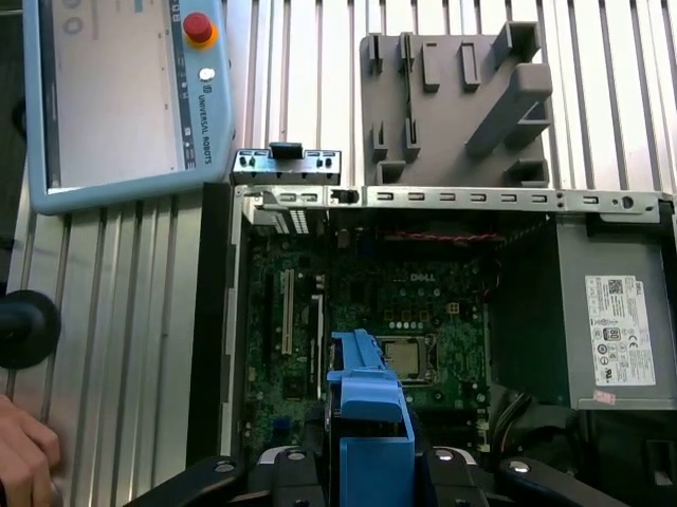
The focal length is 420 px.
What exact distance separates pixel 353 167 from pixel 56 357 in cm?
38.3

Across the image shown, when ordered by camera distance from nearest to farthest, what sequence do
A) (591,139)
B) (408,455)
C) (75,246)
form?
(408,455) → (75,246) → (591,139)

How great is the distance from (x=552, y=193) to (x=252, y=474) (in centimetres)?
27.7

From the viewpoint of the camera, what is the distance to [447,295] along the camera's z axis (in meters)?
0.439

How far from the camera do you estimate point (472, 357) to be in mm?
428

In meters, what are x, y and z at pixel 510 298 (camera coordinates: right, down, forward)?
(0.162, 0.037, 0.393)

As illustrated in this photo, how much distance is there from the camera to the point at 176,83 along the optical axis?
0.458 metres

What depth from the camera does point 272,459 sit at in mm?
111

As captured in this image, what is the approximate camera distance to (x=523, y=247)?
1.196 ft

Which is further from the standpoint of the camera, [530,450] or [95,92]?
[95,92]

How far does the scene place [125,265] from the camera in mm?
457

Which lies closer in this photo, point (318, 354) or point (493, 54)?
point (318, 354)

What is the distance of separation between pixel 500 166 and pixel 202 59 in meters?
0.354

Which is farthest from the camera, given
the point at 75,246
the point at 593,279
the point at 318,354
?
the point at 75,246

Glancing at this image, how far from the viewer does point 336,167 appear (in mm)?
339

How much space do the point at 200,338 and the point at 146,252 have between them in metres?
0.227

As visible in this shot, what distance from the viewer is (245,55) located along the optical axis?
0.504m

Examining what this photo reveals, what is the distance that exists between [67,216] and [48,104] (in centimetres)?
12.5

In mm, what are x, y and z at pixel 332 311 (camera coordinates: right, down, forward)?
(-6, 54, 434)

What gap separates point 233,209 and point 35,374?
1.064 feet

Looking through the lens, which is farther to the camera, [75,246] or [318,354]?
[75,246]

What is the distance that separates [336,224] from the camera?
1.236 ft

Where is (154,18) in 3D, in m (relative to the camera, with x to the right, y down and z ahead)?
(-0.210, -0.275, 0.473)
